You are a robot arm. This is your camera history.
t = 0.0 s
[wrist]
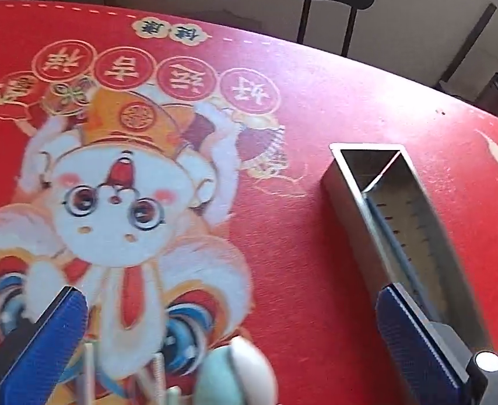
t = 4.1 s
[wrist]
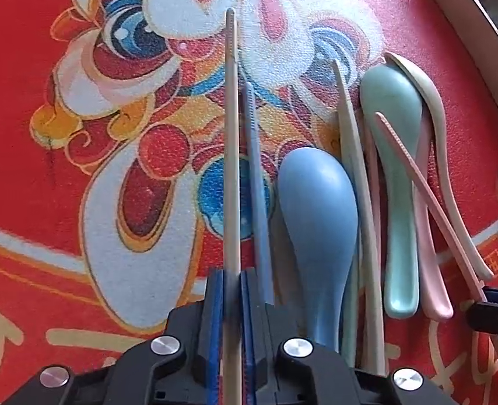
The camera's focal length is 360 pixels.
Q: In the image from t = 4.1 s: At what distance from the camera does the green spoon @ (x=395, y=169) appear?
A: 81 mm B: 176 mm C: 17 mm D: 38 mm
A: B: 176 mm
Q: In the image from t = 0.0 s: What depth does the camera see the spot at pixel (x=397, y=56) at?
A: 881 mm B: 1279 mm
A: B: 1279 mm
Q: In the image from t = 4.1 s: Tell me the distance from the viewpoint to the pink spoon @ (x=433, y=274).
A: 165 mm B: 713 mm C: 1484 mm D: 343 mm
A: A: 165 mm
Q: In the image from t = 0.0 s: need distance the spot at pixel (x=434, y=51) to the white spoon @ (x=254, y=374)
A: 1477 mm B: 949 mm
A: A: 1477 mm
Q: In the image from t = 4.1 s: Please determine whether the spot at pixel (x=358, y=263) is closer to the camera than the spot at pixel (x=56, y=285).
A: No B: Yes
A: A: No
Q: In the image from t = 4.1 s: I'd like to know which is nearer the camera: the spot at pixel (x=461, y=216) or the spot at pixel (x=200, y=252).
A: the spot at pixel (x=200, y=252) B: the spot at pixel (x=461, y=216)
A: A: the spot at pixel (x=200, y=252)
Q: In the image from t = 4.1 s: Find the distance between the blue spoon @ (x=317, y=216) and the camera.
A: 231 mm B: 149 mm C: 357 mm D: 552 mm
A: B: 149 mm
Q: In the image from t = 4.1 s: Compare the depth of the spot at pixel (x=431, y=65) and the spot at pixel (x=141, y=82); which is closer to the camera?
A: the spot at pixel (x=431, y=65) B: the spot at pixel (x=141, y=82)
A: B: the spot at pixel (x=141, y=82)
